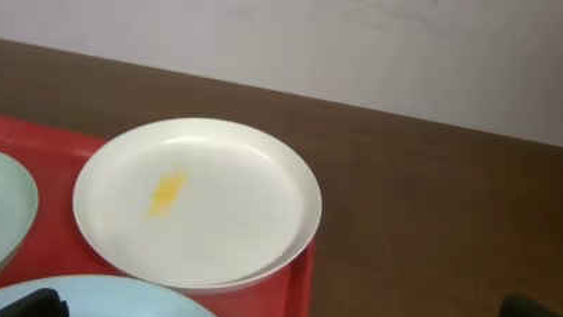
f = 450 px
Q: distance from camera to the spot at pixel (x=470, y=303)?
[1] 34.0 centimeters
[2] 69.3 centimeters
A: 1
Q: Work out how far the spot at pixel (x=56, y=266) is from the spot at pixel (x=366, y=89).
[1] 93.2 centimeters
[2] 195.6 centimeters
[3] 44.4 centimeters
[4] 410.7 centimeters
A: 3
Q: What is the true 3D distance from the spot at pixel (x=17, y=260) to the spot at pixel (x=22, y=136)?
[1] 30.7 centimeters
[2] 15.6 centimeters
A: 2
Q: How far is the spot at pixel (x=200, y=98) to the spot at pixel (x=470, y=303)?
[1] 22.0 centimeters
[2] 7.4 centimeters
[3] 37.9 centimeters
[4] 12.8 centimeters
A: 3
